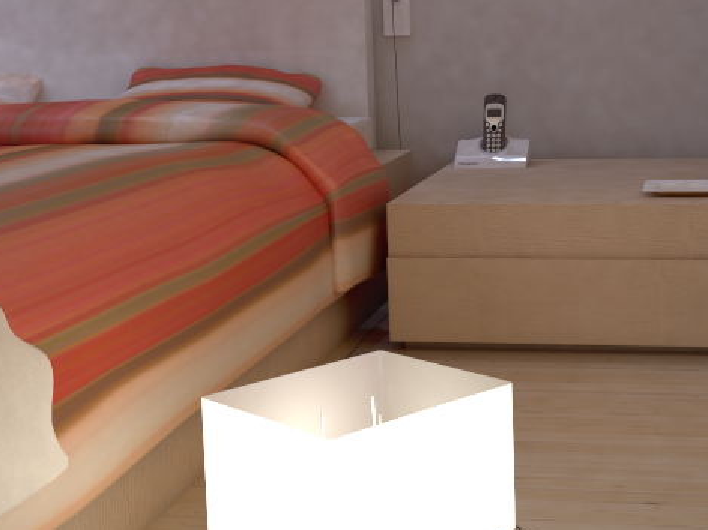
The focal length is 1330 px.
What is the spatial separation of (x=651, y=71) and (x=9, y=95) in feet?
6.05

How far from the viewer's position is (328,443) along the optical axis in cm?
133

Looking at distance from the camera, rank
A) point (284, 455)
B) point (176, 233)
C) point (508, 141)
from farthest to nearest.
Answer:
point (508, 141)
point (176, 233)
point (284, 455)

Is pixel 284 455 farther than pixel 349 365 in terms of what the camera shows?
No

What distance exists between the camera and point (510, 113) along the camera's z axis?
3.75 metres

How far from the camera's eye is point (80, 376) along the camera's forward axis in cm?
168

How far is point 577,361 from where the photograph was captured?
9.23ft

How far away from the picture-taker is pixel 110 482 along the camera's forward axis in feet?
5.72

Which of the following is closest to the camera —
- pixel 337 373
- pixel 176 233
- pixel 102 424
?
pixel 337 373

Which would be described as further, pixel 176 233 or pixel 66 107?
pixel 66 107

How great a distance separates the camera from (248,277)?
7.39 feet

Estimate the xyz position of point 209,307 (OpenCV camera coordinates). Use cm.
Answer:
(-22, 6, 206)

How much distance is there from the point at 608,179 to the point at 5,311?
190 cm

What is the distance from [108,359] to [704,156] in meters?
2.31

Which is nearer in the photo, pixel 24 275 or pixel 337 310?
pixel 24 275

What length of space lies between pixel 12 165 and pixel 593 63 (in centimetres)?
185

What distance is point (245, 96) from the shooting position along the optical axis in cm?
350

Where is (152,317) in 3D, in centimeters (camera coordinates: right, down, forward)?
(-28, 7, 189)

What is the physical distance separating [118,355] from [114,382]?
37 millimetres

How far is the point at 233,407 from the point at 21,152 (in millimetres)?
1231

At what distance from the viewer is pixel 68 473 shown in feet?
5.31

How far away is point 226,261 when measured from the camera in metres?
2.15

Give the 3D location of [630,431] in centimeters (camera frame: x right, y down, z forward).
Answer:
(49, 29, 234)
